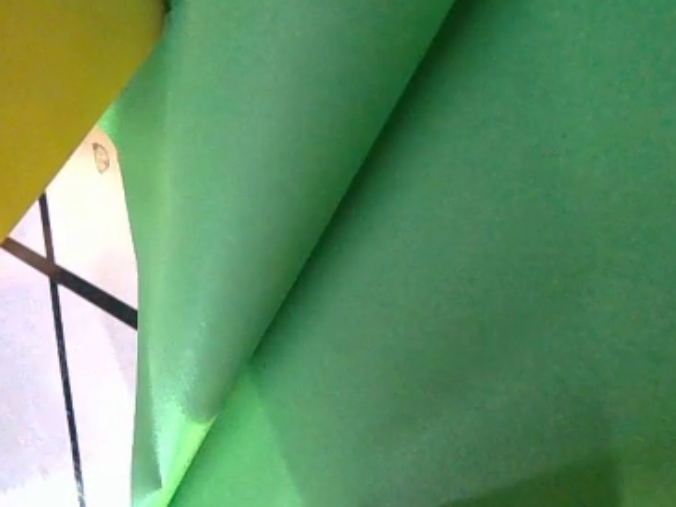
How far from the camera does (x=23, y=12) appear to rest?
0.258 ft

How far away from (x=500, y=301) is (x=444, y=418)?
16 millimetres

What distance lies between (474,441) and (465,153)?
0.03 meters

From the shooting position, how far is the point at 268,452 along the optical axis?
98 mm

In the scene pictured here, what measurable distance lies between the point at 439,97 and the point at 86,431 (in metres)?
0.12

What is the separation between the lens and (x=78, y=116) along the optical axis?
89mm

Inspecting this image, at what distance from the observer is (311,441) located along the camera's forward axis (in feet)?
0.30

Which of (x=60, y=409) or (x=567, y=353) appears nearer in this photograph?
(x=567, y=353)

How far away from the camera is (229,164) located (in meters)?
0.07

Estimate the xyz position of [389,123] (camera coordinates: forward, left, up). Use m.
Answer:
(0.071, -0.005, 0.012)

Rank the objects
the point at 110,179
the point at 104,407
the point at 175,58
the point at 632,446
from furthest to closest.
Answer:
the point at 104,407, the point at 110,179, the point at 175,58, the point at 632,446

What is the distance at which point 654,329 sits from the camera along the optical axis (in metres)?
0.06

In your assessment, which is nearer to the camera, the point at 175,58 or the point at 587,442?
the point at 587,442

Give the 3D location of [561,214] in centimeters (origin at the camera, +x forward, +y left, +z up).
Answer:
(6.1, -1.8, 0.3)

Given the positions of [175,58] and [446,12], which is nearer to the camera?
[446,12]

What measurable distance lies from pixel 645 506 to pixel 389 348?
0.097 feet

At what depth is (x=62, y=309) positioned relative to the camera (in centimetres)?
14.8

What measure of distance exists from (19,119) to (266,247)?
3.2cm

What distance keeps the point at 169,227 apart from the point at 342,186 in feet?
0.07

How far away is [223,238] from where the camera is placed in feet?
0.25

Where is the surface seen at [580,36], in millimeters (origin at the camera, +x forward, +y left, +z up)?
(56, -18, 16)

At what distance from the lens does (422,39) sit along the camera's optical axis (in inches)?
2.46

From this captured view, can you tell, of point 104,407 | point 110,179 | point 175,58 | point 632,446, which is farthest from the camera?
point 104,407
